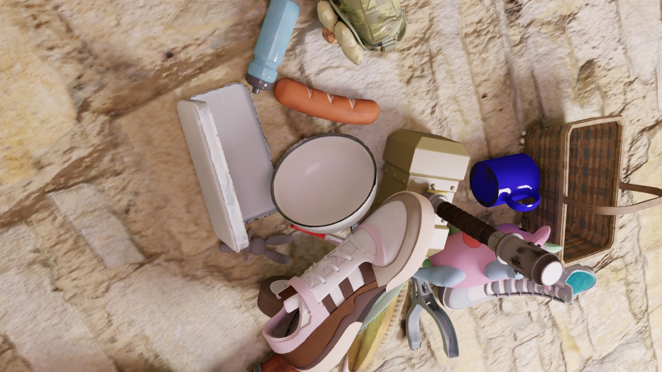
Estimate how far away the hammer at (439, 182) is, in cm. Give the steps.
Opposite edges: (390, 132), (548, 285)
True size across the line of sight ≈ 30.3 cm
Apparent size = √((548 - 390)² + (285 - 132)²) = 220 px
Focal length ≈ 470 px
Depth = focal length · true size / apparent size = 470 · 30.3 / 220 = 64.7 cm
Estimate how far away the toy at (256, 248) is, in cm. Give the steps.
Opposite edges: (219, 249), (288, 256)
True size across the line of sight ≈ 10.7 cm
Apparent size = √((288 - 219)² + (256 - 249)²) = 69 px
Depth = focal length · true size / apparent size = 470 · 10.7 / 69 = 72.9 cm
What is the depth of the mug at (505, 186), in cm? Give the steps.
Opposite edges: (469, 181), (540, 181)
True size across the line of sight ≈ 12.0 cm
Apparent size = 540 - 469 = 71 px
Depth = focal length · true size / apparent size = 470 · 12.0 / 71 = 79.4 cm
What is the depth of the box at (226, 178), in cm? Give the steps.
Opposite edges: (199, 94), (246, 247)
True size across the line of sight ≈ 21.5 cm
Apparent size = √((246 - 199)² + (247 - 94)²) = 160 px
Depth = focal length · true size / apparent size = 470 · 21.5 / 160 = 63.2 cm
